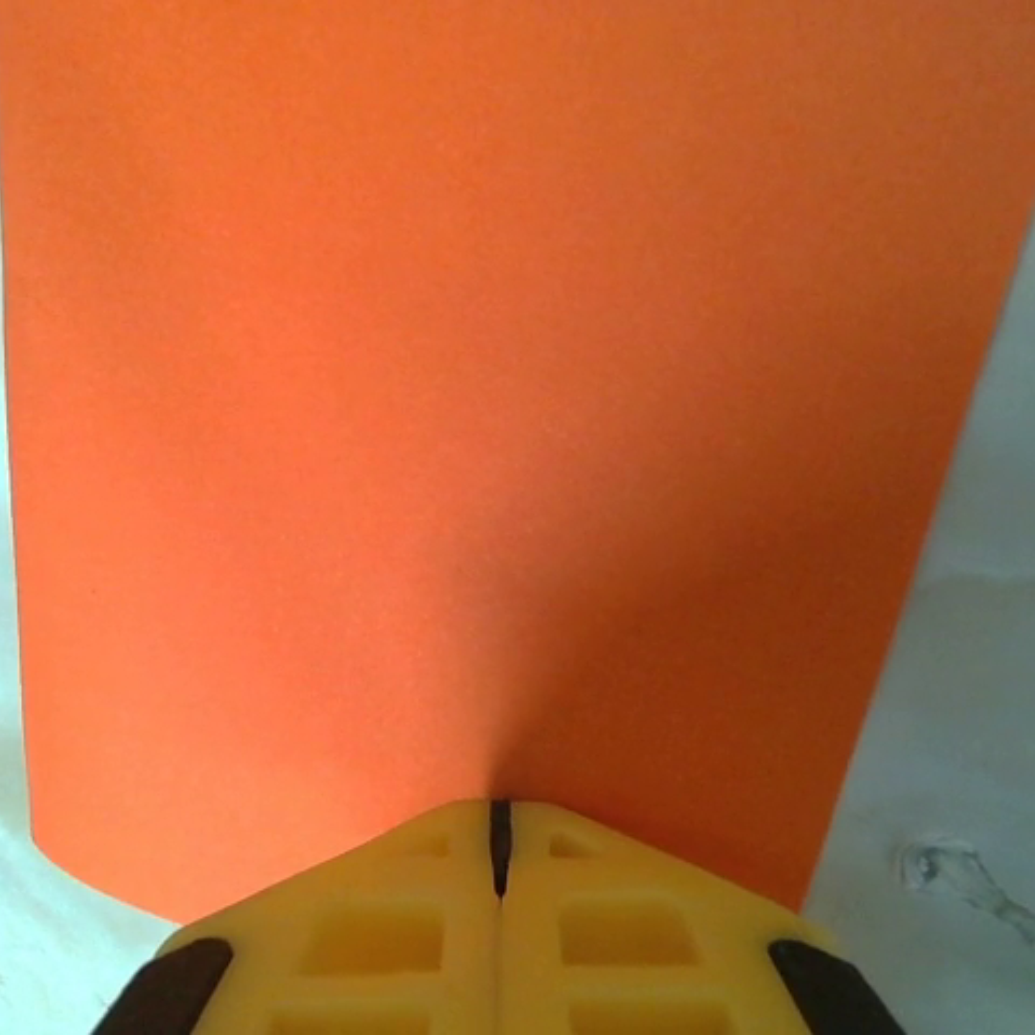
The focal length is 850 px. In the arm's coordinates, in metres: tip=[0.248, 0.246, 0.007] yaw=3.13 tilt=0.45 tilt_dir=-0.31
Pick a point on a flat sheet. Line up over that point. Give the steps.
Flat sheet: at (460, 389)
Going straight down, the gripper lands at: (509, 842)
Error right in the picture ≈ -0.005 m
Error up in the picture ≈ 0.050 m
Picture right, in the arm's axes = (cos(yaw), sin(yaw)) = (cos(3.13), sin(3.13)) = (-1.000, 0.012)
Picture up, in the arm's axes = (-sin(yaw), cos(yaw)) = (-0.012, -1.000)
Move = error right × picture right + error up × picture up = -0.005 × (-1.000, 0.012) + 0.050 × (-0.012, -1.000) = (0.004, -0.050) m
Goal = tip + move = (0.248, 0.246) + (0.004, -0.050) = (0.252, 0.196) m
Distance to move = √(0.004² + (-0.050)²) = 0.050 m
Already lined up (within 0.02 m)? 0.050 ≥ 0.02, so no
